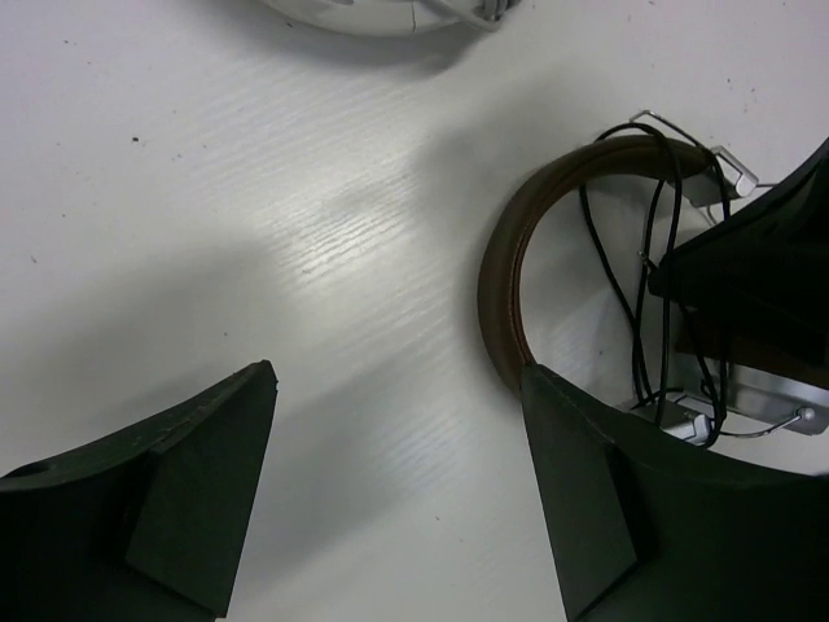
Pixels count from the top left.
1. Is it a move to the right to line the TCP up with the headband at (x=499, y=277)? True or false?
true
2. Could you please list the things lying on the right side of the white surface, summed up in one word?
Headphones
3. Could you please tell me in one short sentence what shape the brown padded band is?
It is curved like an arch.
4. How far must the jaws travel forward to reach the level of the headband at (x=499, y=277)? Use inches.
2.8 inches
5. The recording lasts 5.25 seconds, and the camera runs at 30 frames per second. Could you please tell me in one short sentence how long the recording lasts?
The recording lasts 5.25 seconds.
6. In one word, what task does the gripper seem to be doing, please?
Grasping
